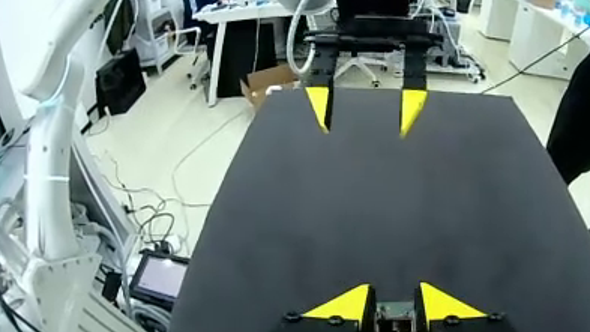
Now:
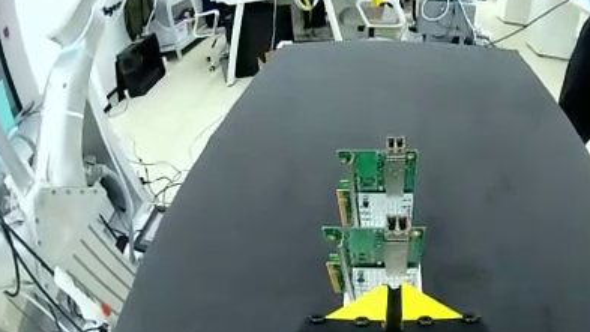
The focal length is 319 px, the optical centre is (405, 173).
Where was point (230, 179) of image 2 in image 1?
[238, 266]
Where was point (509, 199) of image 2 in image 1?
[510, 282]
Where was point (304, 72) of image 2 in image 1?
[297, 130]
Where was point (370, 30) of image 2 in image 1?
hidden
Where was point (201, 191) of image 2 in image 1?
[210, 278]
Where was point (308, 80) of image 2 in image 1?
[303, 140]
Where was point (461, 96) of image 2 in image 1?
[460, 163]
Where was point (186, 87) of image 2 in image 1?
[167, 106]
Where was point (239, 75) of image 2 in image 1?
[220, 95]
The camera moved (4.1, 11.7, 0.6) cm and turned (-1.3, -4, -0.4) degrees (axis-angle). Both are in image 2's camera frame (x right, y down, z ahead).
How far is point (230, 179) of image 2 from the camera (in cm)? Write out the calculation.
In image 1: (238, 266)
Lens distortion: too large to triangulate
Depth by eye ≈ 42.3 cm
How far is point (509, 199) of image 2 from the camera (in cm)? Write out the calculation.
In image 1: (510, 282)
Lens distortion: too large to triangulate
Depth by eye ≈ 41.3 cm
